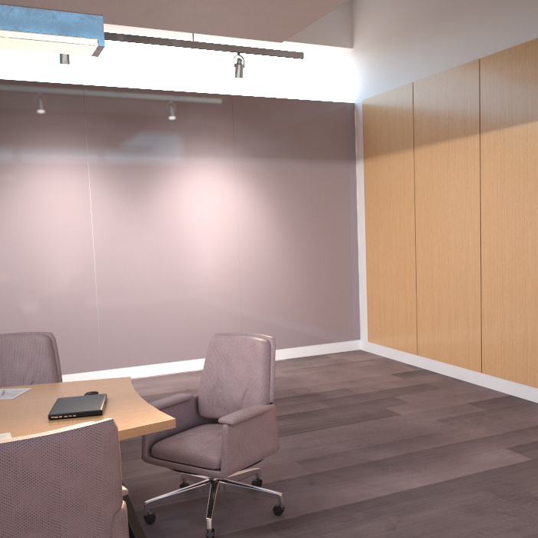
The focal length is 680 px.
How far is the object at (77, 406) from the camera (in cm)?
317.2
